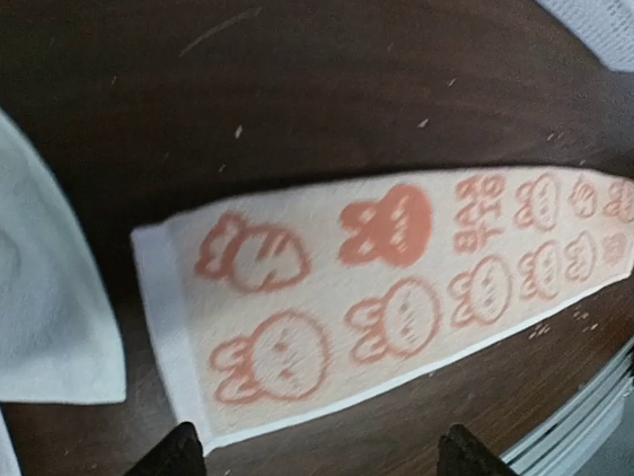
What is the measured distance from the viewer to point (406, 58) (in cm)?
23.2

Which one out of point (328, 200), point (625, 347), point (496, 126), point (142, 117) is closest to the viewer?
point (142, 117)

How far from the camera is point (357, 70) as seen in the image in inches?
8.53

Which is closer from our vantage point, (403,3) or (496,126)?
(403,3)

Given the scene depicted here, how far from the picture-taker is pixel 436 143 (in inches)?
9.46

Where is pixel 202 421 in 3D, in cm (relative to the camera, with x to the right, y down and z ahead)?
(-5.9, 9.4, 17.5)

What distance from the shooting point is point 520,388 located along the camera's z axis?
0.928ft

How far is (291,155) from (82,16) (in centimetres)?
14.1

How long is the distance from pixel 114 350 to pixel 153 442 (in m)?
0.057

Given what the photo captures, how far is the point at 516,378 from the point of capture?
11.00 inches

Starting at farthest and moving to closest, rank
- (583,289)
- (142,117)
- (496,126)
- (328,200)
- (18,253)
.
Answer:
(583,289)
(496,126)
(328,200)
(142,117)
(18,253)

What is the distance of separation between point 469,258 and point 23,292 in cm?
25.8

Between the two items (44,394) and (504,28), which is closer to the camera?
(44,394)

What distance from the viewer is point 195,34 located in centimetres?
17.8

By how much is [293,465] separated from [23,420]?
157mm

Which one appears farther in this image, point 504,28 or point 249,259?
point 504,28

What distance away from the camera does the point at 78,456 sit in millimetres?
151

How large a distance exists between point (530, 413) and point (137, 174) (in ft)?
1.211

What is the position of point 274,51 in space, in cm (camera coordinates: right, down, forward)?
(-2.4, -10.5, 19.6)

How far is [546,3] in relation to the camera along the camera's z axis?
29.8 centimetres

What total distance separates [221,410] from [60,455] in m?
0.096

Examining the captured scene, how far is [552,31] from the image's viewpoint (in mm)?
316

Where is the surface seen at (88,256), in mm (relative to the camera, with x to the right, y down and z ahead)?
(-105, 8, 152)
